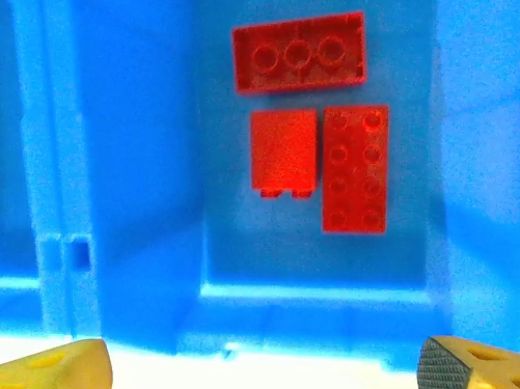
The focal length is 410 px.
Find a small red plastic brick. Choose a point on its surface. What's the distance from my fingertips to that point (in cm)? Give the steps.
Where the fingertips would meet: pixel (265, 360), depth ≈ 9.3 cm
Small red plastic brick: pixel (318, 52), depth ≈ 19.9 cm
Forward = object depth - fingertip depth = 19.9 - 9.3 = 10.6 cm
Right of the fingertips ≈ 2.7 cm
Down from the fingertips ≈ -11.1 cm
Straight-line distance = √(forward² + right² + down²) = √(10.6² + 2.7² + (-11.1)²) = 15.6 cm
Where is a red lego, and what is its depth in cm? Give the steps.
Pixel: (282, 135)
Edge pixels: (284, 110), (284, 190)
Apparent size = 190 - 110 = 80 px
Real size ≈ 3.9 cm
Distance from the camera = focal length · real size / apparent size = 410 · 3.9 / 80 = 20.0 cm
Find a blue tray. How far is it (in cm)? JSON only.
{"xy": [96, 210], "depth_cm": 13.7}
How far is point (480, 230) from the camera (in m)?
0.15
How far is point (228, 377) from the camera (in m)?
0.26
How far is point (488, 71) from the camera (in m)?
0.14
